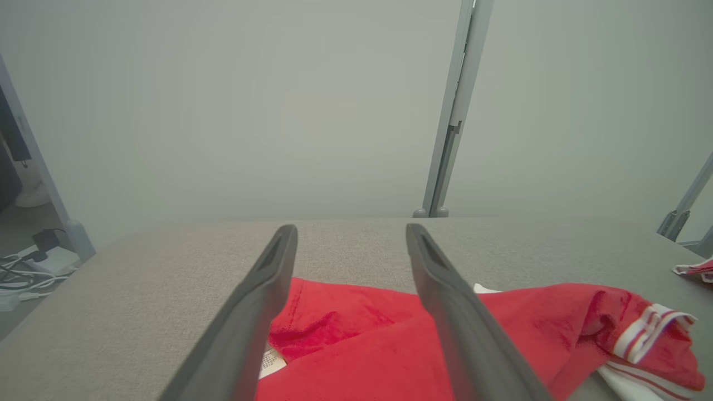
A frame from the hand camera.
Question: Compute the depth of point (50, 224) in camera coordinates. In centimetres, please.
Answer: About 93.1 centimetres.

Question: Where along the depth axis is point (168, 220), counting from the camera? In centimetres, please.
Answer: About 72.6 centimetres.

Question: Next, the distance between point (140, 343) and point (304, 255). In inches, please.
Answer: About 8.0 inches.

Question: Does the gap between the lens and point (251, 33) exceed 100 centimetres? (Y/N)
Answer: N.

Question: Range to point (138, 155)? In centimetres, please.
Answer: About 63.7 centimetres.

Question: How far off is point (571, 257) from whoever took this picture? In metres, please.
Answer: About 0.421 metres.

